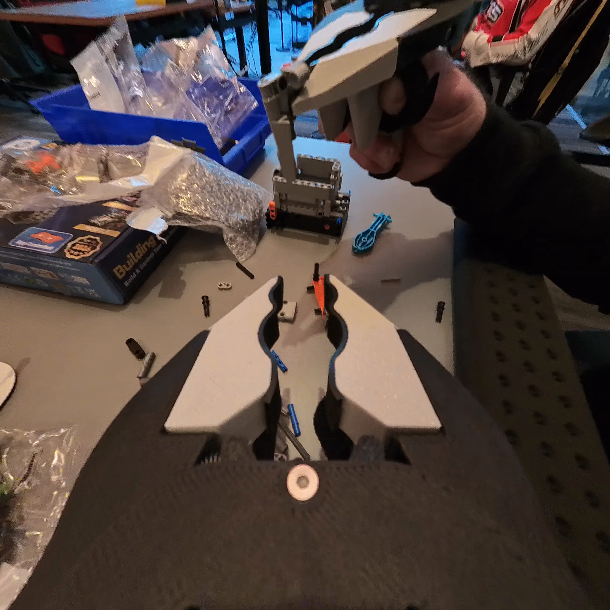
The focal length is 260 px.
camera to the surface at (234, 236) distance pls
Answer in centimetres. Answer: 31.0 cm.
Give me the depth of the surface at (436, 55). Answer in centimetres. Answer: 16.8 cm.
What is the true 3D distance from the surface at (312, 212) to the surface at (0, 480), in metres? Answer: 0.360 m.
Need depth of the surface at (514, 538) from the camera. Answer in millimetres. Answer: 45 mm.
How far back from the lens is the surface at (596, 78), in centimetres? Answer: 261.3 cm.
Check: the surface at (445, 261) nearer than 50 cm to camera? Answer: Yes.
